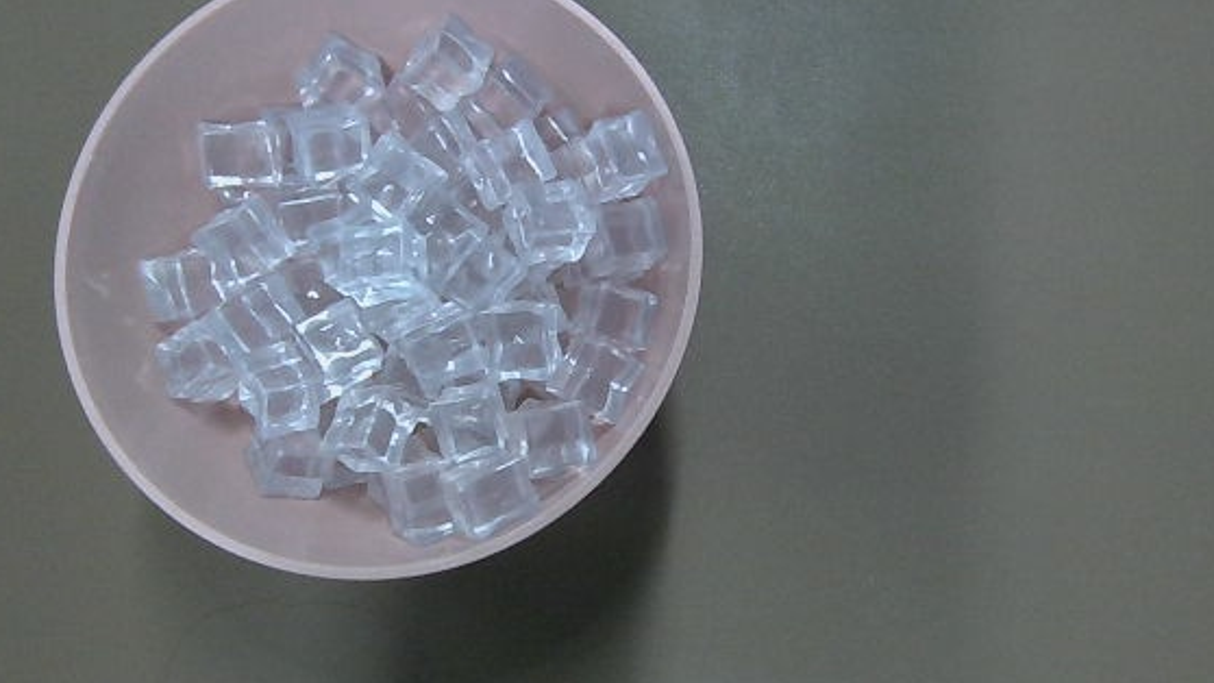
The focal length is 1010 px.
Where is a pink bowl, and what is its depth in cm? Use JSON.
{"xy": [225, 64], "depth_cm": 34.1}
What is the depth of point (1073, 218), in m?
0.398
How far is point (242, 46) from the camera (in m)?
0.340
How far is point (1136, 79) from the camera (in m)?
0.406
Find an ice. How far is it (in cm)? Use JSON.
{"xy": [181, 292], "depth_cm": 34.5}
